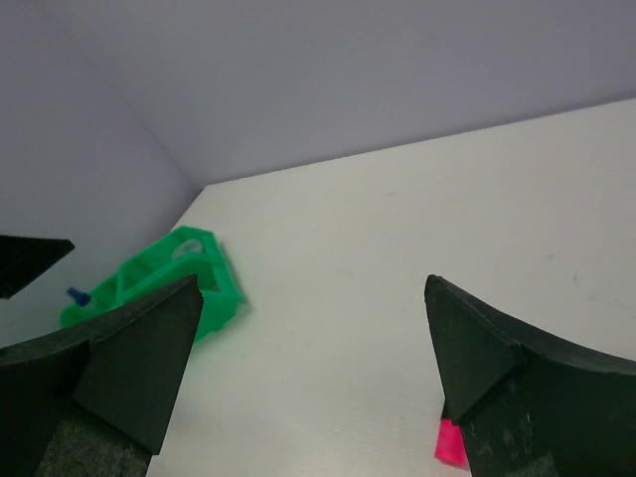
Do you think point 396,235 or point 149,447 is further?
point 396,235

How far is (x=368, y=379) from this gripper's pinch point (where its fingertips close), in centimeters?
31.5

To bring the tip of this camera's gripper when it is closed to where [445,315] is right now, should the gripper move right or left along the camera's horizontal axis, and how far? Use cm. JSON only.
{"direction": "right", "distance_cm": 4.3}

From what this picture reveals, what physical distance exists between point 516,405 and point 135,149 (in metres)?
1.026

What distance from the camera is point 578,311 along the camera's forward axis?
1.237ft

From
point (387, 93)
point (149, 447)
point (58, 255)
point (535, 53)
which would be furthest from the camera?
point (387, 93)

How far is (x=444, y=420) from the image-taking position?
0.350m

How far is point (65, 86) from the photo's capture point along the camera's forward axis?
812mm

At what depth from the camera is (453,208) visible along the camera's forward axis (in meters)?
0.560

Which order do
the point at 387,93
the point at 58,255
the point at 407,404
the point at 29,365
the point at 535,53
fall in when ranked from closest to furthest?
1. the point at 29,365
2. the point at 407,404
3. the point at 58,255
4. the point at 535,53
5. the point at 387,93

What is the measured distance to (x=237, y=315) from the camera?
0.607 metres

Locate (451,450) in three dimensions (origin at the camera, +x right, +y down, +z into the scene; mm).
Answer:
(106, 182, 327)

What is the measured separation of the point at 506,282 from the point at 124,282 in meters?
0.611

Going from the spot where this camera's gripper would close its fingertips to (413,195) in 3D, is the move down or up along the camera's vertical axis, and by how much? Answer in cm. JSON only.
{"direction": "up", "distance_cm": 8.4}

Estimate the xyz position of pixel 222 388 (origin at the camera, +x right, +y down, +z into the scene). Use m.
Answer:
(-0.138, 0.202, 0.514)

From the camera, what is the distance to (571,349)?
0.080 m

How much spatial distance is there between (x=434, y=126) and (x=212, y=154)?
0.543 meters

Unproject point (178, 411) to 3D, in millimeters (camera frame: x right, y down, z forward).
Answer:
(-198, 236, 518)

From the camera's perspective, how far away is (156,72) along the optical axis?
0.824m

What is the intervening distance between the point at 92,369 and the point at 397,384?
1.219 feet

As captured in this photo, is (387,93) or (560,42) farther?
(387,93)

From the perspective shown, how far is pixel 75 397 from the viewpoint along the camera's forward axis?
7.6 centimetres

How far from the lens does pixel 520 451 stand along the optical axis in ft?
0.250

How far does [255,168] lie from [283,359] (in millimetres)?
559

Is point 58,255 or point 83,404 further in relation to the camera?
point 58,255

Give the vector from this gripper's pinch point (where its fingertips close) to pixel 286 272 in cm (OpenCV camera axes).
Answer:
(-5.8, 4.0, 47.6)

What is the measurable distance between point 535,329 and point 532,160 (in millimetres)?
541
